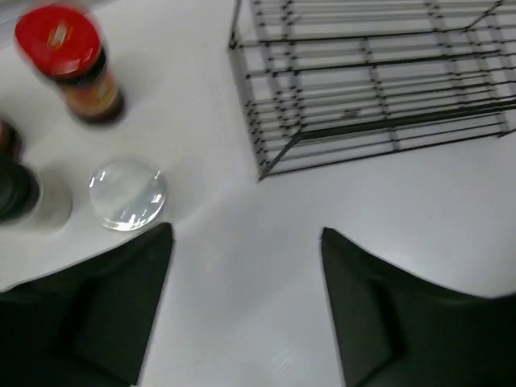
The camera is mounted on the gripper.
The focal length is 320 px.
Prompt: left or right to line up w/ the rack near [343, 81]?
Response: right

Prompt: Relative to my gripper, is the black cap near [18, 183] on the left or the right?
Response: left

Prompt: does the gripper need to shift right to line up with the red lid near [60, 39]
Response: no

